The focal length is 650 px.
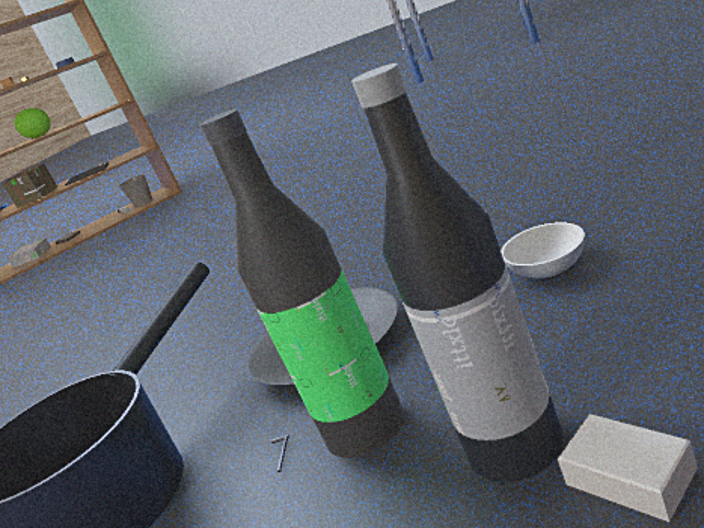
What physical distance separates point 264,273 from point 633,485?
289 millimetres

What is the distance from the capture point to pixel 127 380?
0.675 meters

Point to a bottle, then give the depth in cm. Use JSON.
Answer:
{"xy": [305, 302], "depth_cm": 50.9}

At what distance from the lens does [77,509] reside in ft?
1.838

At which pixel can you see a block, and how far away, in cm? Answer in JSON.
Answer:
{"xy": [629, 465], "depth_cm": 41.0}

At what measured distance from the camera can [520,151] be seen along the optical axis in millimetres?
1089

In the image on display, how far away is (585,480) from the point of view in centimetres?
43.1

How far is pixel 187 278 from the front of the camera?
777 mm

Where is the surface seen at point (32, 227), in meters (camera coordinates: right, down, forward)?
(-1.096, -0.134, 2.327)

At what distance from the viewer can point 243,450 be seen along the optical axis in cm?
64.5

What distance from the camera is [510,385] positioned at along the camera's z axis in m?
0.441

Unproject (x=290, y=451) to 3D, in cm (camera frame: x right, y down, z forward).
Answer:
(-5.5, 16.9, 61.3)

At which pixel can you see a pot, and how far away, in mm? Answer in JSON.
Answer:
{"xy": [89, 491], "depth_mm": 563}

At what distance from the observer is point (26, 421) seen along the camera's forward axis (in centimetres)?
68.5
